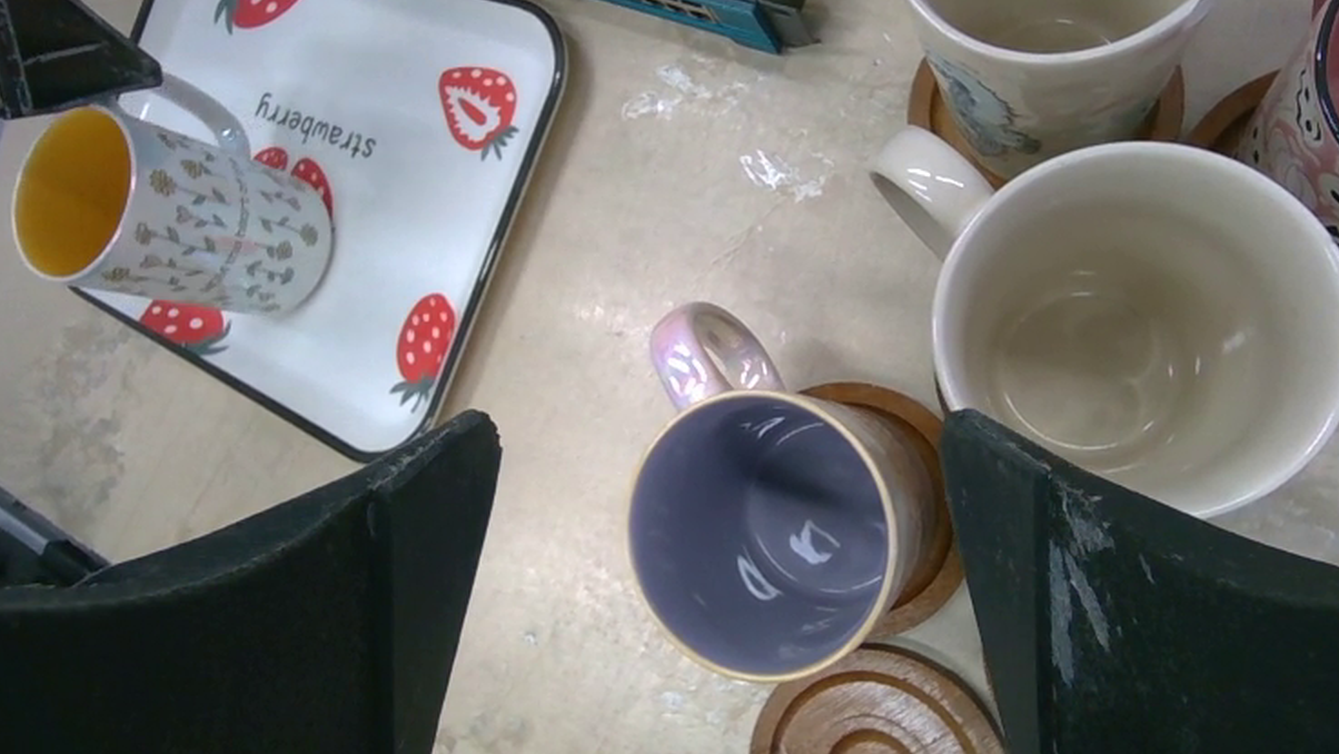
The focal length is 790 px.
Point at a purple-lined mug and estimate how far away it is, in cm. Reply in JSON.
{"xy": [783, 509], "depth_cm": 34.6}
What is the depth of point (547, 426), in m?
0.408
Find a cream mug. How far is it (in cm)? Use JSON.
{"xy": [1147, 329], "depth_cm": 30.5}
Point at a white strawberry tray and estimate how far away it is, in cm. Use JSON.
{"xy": [382, 69], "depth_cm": 47.0}
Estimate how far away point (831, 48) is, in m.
0.378
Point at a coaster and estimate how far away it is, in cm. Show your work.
Location: (880, 709)
Edges: (765, 704), (978, 704)
Apparent size = 978 - 765 = 213 px
Real size ≈ 9.0 cm
Distance from the camera = focal length × real size / apparent size = 790 × 9.0 / 213 = 33.4 cm
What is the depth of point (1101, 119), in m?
0.246
